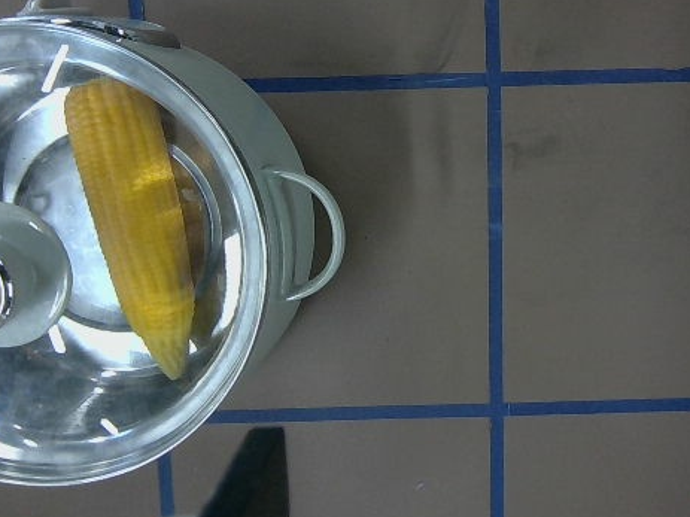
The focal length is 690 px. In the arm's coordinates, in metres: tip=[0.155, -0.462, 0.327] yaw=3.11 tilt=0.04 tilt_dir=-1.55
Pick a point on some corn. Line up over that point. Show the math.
Corn: at (114, 122)
Going straight down, the gripper lands at: (460, 239)
Offset right in the image ≈ -0.192 m
Offset up in the image ≈ 0.082 m
Image right, in the arm's axes = (cos(yaw), sin(yaw)) = (cos(3.11), sin(3.11)) = (-1.000, 0.032)
Image up, in the arm's axes = (-sin(yaw), cos(yaw)) = (-0.032, -1.000)
Move = offset right × image right + offset up × image up = -0.192 × (-1.000, 0.032) + 0.082 × (-0.032, -1.000) = (0.189, -0.088) m
Goal = tip + move = (0.155, -0.462) + (0.189, -0.088) = (0.344, -0.550) m
Distance to move = √(0.189² + (-0.088)²) = 0.208 m
Lined up already (within 0.02 m)? 0.208 ≥ 0.02, so no
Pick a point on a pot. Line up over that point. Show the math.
Pot: at (67, 401)
Going straight down, the gripper lands at: (460, 239)
Offset right in the image ≈ -0.231 m
Offset up in the image ≈ -0.078 m
Image right, in the arm's axes = (cos(yaw), sin(yaw)) = (cos(3.11), sin(3.11)) = (-1.000, 0.032)
Image up, in the arm's axes = (-sin(yaw), cos(yaw)) = (-0.032, -1.000)
Move = offset right × image right + offset up × image up = -0.231 × (-1.000, 0.032) + (-0.078) × (-0.032, -1.000) = (0.233, 0.071) m
Goal = tip + move = (0.155, -0.462) + (0.233, 0.071) = (0.388, -0.391) m
Distance to move = √(0.233² + 0.071²) = 0.244 m
Lined up already (within 0.02 m)? 0.244 ≥ 0.02, so no
